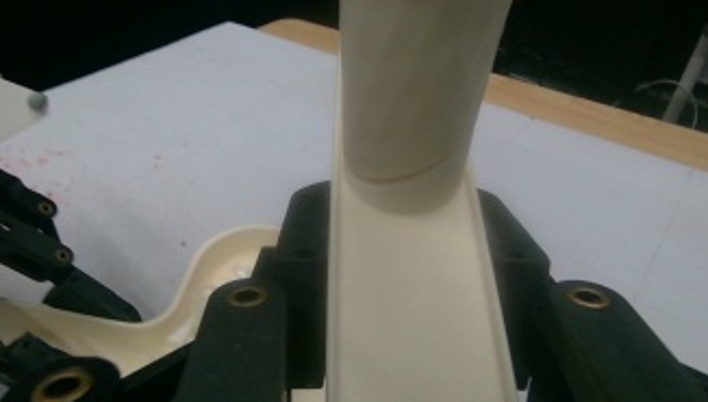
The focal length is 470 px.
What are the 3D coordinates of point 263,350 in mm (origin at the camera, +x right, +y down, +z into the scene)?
(-12, 19, 61)

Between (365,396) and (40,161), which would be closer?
(365,396)

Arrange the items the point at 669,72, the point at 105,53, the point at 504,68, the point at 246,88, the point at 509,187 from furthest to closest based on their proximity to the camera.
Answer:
the point at 504,68 → the point at 669,72 → the point at 105,53 → the point at 246,88 → the point at 509,187

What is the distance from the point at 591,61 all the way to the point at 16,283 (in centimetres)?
181.1

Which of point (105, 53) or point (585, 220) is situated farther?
point (105, 53)

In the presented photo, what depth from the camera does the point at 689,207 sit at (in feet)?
0.998

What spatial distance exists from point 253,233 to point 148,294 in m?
0.066

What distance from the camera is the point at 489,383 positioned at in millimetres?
67

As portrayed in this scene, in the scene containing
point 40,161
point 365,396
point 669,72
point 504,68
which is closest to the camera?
point 365,396

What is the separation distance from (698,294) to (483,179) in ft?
0.460

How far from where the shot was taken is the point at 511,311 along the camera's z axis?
0.079 m

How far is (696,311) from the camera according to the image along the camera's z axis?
241mm

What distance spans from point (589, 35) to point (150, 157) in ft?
5.536

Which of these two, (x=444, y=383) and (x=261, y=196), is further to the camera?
(x=261, y=196)

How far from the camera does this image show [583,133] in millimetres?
375

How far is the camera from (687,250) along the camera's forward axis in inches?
10.80

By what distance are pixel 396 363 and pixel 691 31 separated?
1.685m

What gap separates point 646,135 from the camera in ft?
1.328

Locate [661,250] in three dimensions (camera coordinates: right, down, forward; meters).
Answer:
(0.180, 0.029, 0.275)

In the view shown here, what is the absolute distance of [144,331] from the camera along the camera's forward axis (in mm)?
207

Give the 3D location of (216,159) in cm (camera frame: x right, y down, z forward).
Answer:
(-10.4, -3.1, 35.7)

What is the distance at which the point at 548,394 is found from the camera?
0.070 meters

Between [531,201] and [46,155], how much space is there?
0.363m
